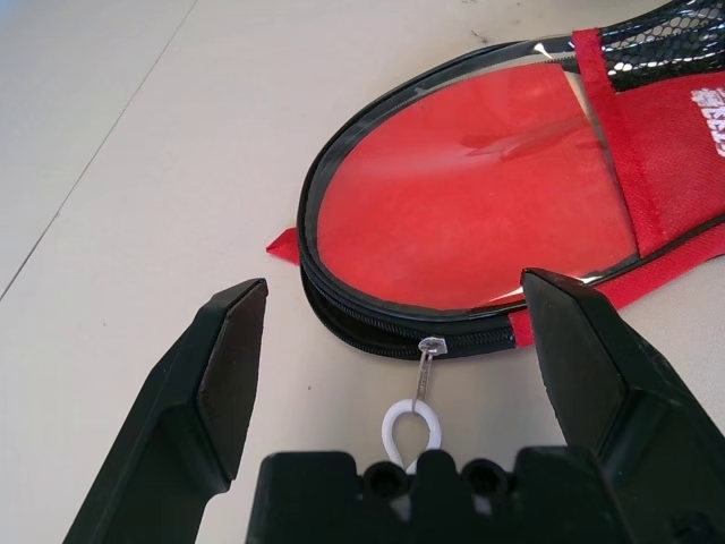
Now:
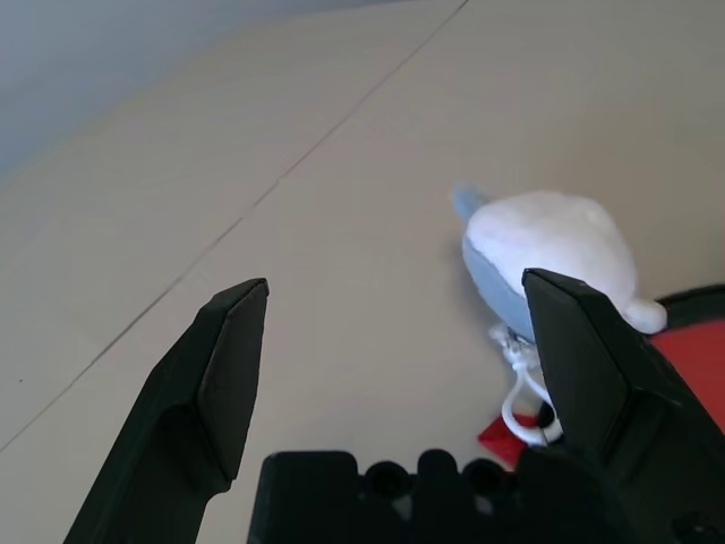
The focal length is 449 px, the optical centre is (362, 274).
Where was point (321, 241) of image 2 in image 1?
[167, 144]
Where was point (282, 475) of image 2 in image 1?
on the gripper
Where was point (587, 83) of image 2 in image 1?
out of view
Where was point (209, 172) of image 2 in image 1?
[65, 114]
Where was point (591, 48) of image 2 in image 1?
out of view
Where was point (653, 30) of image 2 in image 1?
out of view
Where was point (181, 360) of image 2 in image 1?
on the gripper
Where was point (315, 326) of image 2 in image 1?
[169, 210]
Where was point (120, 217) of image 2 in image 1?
out of view
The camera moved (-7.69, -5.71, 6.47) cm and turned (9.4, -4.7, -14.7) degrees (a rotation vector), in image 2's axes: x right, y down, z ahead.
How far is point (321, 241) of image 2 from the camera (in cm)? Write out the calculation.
In image 1: (167, 144)
Lens distortion: small
With the camera's turn undone = (167, 144) rotated by (-9.4, 4.7, 14.7) degrees = (243, 186)
Shift in x = 243 - 321 = -78 px
Pixels from centre = 243 - 362 = -119 px
Depth = (focal length · move right - pixels from centre · move ahead) / shift = (449 · (-7.69) - (-119) · 6.47) / (-78) = (-3452.81 - (-769.93)) / (-78) = -2682.88 / (-78) = 34.4 cm
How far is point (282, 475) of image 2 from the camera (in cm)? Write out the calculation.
In image 1: it moves with the camera, so can't triangulate
Estimated depth ≈ 6.4 cm
